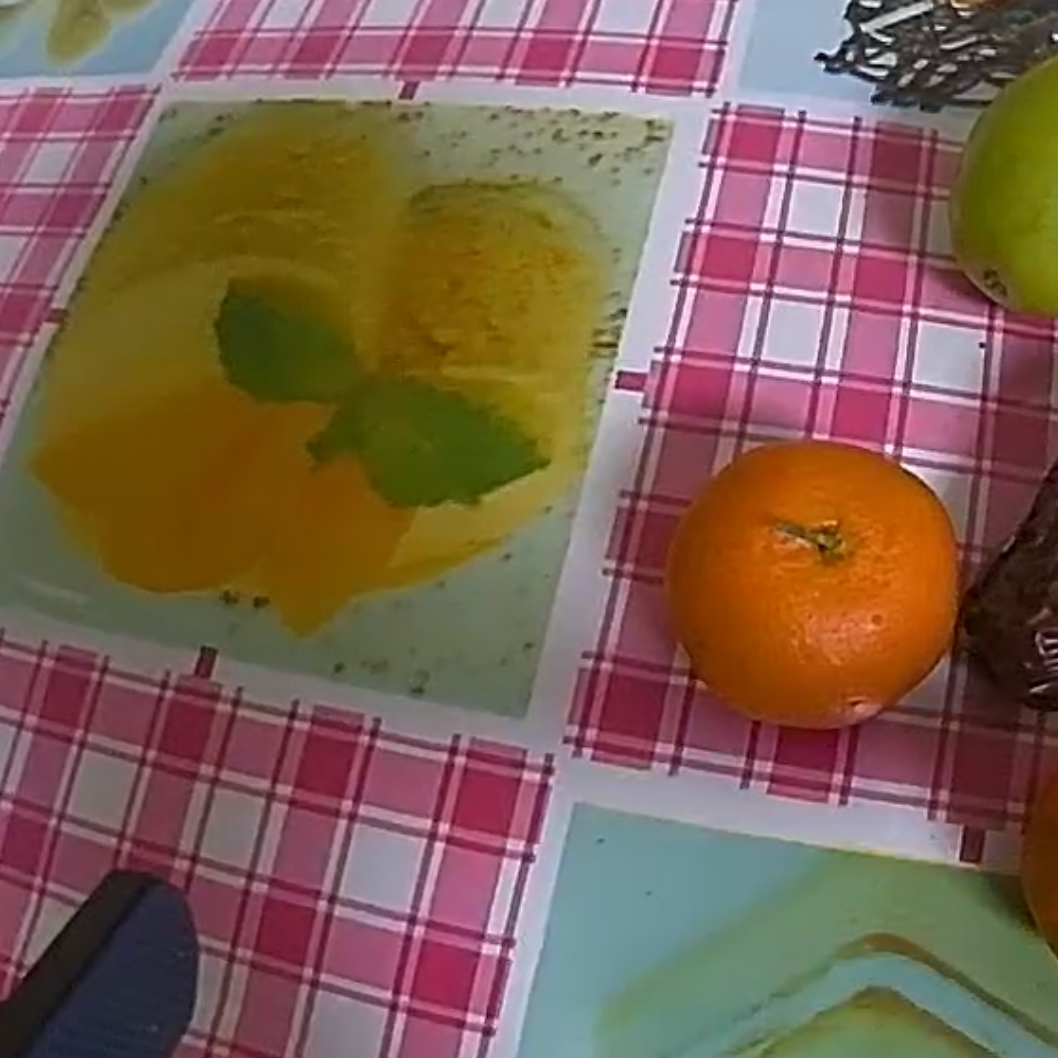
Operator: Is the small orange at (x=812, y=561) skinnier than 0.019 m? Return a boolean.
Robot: False
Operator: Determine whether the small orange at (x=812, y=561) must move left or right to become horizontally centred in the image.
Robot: Left
